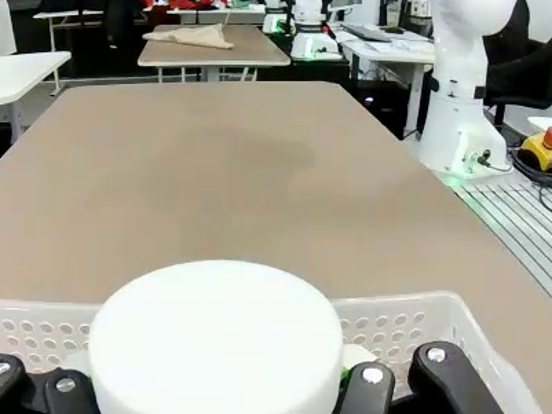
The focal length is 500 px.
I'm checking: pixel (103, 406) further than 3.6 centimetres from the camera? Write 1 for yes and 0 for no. 1
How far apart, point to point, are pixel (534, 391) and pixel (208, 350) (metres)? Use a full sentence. In the real scene, pixel (534, 391) and pixel (208, 350) are separated by 0.308 metres, point to point.
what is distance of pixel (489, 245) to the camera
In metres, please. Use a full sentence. The distance between the lens and pixel (489, 245) is 0.486 metres.
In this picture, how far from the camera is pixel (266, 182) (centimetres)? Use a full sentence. Pixel (266, 182) sits 59.7 centimetres from the camera.
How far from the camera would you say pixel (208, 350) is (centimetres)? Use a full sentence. The estimated depth of pixel (208, 350) from the camera is 9.6 centimetres.
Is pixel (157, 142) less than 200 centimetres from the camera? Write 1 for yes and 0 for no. 1
